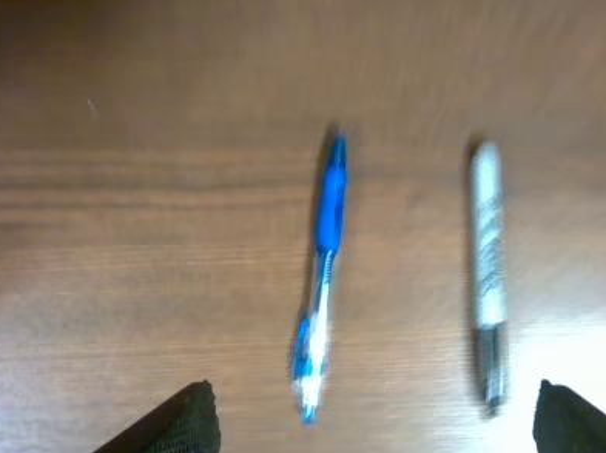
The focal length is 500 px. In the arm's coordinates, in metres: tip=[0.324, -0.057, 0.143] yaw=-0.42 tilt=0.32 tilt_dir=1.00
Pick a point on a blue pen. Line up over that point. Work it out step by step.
Blue pen: at (310, 364)
Going straight down, the gripper lands at: (365, 260)
Offset right in the image ≈ -0.027 m
Offset up in the image ≈ -0.053 m
Image right, in the arm's axes = (cos(yaw), sin(yaw)) = (cos(-0.42), sin(-0.42)) = (0.913, -0.408)
Image up, in the arm's axes = (-sin(yaw), cos(yaw)) = (0.408, 0.913)
Move = offset right × image right + offset up × image up = -0.027 × (0.913, -0.408) + (-0.053) × (0.408, 0.913) = (-0.046, -0.037) m
Goal = tip + move = (0.324, -0.057) + (-0.046, -0.037) = (0.278, -0.094) m
Distance to move = √((-0.046)² + (-0.037)²) = 0.059 m
Lined up to begin with (within 0.02 m)? 0.059 ≥ 0.02, so no
